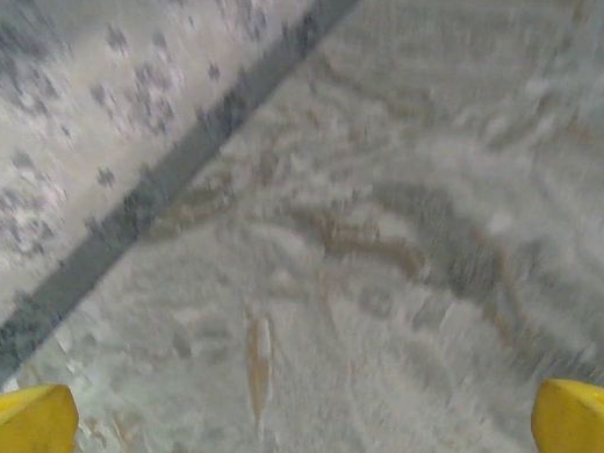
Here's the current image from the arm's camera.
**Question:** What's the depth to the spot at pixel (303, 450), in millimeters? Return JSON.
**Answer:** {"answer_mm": 188}

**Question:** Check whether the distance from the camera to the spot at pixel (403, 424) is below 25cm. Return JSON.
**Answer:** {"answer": true}

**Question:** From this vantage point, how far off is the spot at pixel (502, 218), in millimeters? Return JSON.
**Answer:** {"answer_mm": 233}

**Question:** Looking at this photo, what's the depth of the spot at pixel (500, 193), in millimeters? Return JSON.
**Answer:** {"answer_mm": 243}

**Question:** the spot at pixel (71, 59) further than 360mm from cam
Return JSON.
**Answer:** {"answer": false}

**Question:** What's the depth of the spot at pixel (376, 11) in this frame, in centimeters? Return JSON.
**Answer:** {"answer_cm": 37.0}

